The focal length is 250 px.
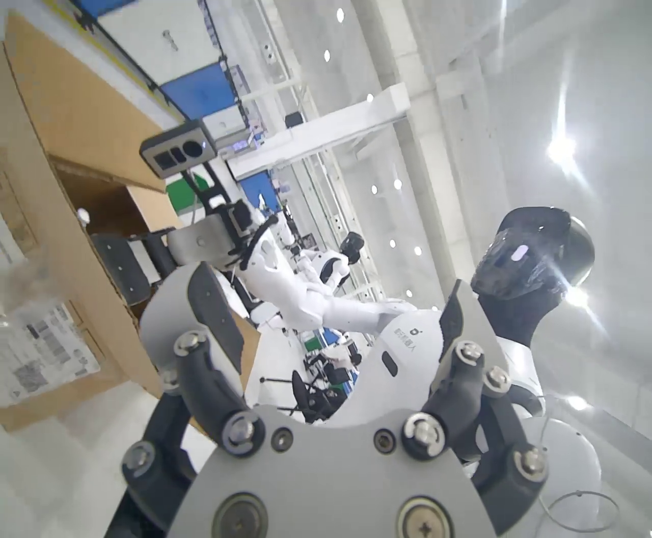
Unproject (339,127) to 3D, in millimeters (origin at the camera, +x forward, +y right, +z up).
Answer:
(5070, 141, 2999)

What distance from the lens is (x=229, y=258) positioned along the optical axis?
255 millimetres

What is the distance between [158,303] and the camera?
0.261 feet

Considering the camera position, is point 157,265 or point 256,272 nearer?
point 157,265

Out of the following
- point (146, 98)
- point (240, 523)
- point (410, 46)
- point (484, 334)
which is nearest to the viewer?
point (240, 523)

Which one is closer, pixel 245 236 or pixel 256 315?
pixel 245 236

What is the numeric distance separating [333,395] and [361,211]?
5033 millimetres

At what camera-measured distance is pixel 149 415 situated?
39.0 centimetres

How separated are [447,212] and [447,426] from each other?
18.695ft

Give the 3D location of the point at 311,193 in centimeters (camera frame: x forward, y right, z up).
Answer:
(657.3, -55.4, 205.5)

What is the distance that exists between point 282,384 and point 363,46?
20.840ft

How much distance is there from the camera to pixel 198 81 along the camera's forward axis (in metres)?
3.019

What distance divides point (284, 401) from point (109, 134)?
10.513ft

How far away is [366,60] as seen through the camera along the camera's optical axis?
4808 millimetres

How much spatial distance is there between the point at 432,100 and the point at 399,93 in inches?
26.83

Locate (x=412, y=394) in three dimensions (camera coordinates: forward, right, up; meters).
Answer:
(0.403, 0.133, -0.210)

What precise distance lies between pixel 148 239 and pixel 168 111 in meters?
4.268

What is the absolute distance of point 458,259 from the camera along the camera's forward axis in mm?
5315

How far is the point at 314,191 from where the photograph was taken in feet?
21.554

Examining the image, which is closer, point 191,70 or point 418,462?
point 418,462

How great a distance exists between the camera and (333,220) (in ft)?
21.904

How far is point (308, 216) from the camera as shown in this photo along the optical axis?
6692mm

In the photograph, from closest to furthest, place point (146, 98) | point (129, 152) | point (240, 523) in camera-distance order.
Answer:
point (240, 523), point (129, 152), point (146, 98)
